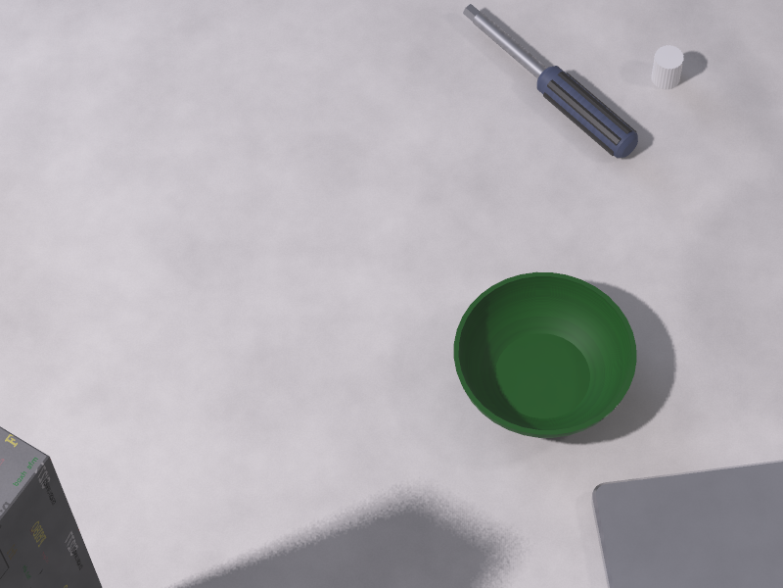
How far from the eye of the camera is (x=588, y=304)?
123.9 centimetres

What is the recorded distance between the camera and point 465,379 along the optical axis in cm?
121.0

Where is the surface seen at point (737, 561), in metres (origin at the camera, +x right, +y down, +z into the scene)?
(0.200, 0.154, 1.168)

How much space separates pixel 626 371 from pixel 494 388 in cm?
8.2

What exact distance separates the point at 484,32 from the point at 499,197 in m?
0.124

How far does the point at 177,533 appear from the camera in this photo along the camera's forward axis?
119.6 centimetres

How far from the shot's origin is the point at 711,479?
3.915 ft

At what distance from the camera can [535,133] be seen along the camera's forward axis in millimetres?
1328

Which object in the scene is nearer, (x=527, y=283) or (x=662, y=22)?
(x=527, y=283)

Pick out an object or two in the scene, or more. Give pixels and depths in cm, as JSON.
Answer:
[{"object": "cap", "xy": [667, 67], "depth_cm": 132.3}]

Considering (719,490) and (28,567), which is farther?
(719,490)

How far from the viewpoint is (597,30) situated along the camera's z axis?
136.7 cm

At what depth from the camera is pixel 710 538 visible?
1.176 meters

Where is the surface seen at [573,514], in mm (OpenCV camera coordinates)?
(108, 131, 1197)

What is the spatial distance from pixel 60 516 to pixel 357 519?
0.984 feet

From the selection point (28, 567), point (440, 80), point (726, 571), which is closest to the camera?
point (28, 567)

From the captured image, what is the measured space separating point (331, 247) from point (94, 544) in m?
0.244

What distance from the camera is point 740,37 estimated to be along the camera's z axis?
1362mm
